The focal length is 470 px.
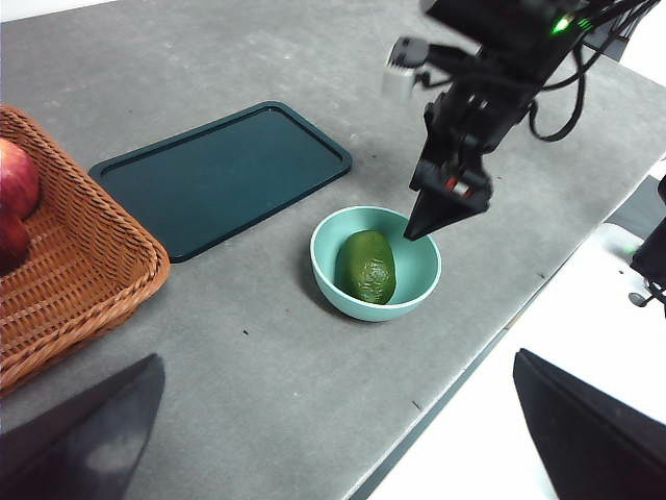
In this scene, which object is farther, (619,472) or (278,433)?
(278,433)

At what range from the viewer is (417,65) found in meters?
0.374

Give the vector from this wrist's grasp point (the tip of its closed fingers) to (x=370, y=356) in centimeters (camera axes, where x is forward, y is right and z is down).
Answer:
(30.1, 2.6, 6.6)

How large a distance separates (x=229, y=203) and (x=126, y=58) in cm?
33.1

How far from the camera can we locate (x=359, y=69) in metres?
0.760

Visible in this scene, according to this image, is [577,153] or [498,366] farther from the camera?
[577,153]

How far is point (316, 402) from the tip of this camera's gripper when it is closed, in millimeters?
283

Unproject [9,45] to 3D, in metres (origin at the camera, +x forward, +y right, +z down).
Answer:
(0.660, -0.464, -0.288)

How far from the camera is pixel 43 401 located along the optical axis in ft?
1.172

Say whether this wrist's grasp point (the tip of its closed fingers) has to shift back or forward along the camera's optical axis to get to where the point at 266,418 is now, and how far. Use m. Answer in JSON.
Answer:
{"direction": "forward", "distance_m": 0.251}

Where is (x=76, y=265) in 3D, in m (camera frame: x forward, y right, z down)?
(0.430, -0.239, 0.013)

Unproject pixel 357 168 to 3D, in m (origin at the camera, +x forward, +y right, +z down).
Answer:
(0.596, 0.021, -0.104)

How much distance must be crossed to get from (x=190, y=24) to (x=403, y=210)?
50.0 centimetres

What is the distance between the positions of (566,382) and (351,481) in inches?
11.54

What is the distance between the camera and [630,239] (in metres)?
0.579

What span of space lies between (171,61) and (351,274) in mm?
468

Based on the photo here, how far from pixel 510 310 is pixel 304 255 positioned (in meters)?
0.218

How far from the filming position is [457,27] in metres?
0.346

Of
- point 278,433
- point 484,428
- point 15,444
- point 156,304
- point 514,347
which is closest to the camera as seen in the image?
point 15,444

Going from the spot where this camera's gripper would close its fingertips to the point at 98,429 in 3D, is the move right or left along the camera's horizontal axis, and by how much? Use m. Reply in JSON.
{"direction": "left", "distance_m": 0.049}

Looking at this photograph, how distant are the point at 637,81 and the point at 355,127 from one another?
594 mm

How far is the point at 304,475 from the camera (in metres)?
0.350

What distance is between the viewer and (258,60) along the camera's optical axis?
72.9 cm

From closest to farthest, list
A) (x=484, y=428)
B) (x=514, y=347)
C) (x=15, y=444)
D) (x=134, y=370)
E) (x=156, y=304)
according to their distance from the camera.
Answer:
(x=15, y=444) → (x=134, y=370) → (x=484, y=428) → (x=156, y=304) → (x=514, y=347)

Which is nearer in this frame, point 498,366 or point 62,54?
point 498,366

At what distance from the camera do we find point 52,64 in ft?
2.112

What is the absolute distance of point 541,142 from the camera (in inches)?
27.37
